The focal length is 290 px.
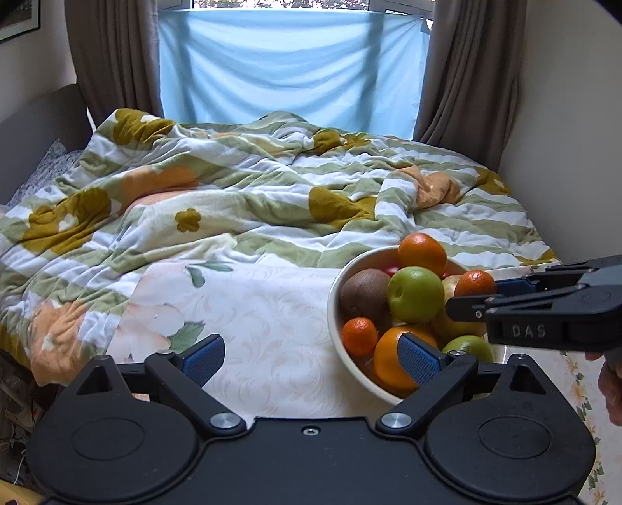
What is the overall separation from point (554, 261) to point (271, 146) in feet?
3.033

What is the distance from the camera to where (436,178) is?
845 millimetres

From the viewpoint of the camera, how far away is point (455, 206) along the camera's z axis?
0.813 meters

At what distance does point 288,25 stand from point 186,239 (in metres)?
1.108

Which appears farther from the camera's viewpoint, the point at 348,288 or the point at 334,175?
the point at 334,175

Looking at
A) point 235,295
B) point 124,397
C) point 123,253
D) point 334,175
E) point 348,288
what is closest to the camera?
point 124,397

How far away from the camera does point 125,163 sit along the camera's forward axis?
0.769 m

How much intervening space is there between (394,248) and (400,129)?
1.298 m

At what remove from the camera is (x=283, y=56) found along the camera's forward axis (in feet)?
3.539

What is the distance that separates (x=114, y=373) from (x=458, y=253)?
703 mm

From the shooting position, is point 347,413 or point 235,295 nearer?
point 347,413

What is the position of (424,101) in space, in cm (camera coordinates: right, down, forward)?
(53.3, -79.6, 111.6)

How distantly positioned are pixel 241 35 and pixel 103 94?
72.5cm

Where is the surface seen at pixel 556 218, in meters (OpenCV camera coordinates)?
(0.910, -0.196, 0.772)

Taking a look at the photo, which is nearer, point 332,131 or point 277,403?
point 277,403

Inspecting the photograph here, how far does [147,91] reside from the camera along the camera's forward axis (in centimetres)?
100.5

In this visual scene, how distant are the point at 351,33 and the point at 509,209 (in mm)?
1025

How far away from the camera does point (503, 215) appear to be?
768 millimetres

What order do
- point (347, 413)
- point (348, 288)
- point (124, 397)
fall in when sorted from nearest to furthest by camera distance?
point (124, 397) < point (347, 413) < point (348, 288)

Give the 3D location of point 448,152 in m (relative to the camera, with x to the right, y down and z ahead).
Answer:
(0.599, -0.516, 1.086)

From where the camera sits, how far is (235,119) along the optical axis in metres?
1.307

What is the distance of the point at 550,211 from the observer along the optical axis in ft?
2.648

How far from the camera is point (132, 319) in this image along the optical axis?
10.87 inches
